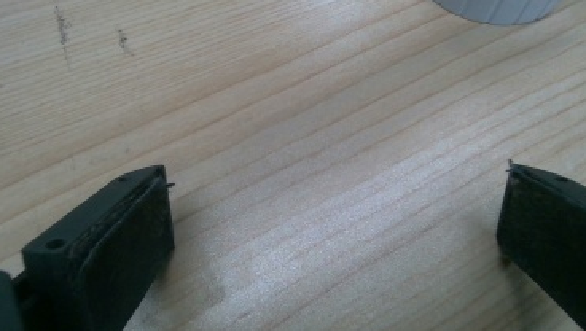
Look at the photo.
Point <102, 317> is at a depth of 0.060 metres.
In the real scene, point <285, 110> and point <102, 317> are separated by 0.076 metres, point to point.
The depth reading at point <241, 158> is 0.106 metres.
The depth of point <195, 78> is 0.120 metres.
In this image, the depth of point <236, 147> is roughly 0.108 metres.
